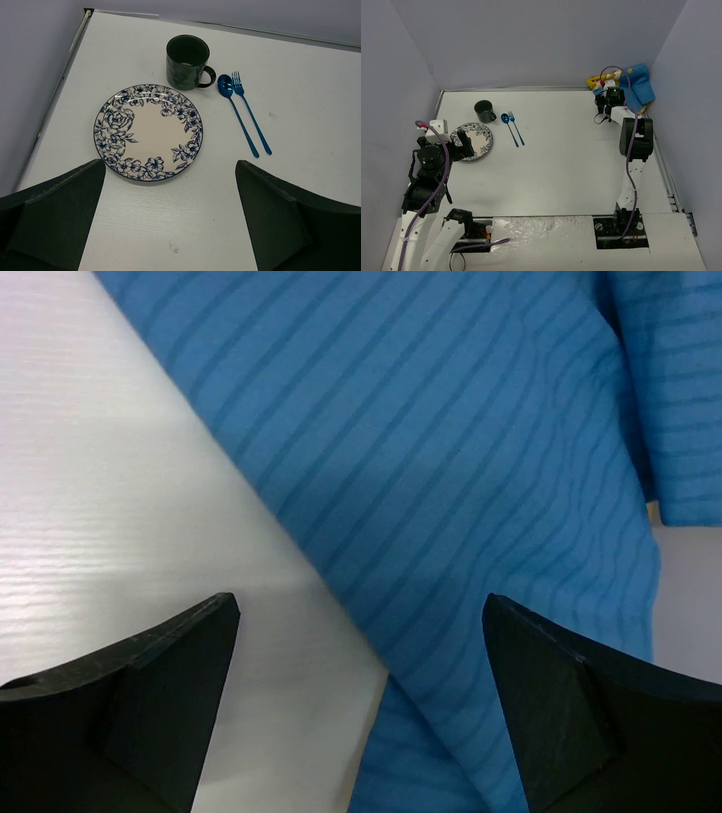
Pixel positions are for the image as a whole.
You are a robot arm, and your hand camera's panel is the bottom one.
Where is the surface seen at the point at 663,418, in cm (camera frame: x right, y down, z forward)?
(14.2, -5.6, 20.3)

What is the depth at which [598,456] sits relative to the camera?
0.215 m

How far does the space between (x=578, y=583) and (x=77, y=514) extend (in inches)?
7.85

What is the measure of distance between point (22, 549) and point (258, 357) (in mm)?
95

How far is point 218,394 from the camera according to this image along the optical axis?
0.149 metres

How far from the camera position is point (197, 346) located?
0.484ft

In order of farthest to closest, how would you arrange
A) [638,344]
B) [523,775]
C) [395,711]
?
[638,344] > [395,711] > [523,775]

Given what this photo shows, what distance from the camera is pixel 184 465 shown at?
5.95 inches

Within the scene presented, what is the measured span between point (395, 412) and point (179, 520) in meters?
0.085

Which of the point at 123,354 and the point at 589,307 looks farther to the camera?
the point at 589,307

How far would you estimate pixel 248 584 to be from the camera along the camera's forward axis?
157mm

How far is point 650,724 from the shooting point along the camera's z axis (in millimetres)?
62

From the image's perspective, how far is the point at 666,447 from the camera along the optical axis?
206 mm

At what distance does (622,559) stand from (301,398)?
173mm

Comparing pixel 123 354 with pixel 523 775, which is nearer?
pixel 523 775

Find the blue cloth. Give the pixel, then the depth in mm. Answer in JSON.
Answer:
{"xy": [473, 441], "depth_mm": 172}

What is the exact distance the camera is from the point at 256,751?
0.154 meters

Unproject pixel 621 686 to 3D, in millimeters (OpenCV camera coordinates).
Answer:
(42, 23, 69)
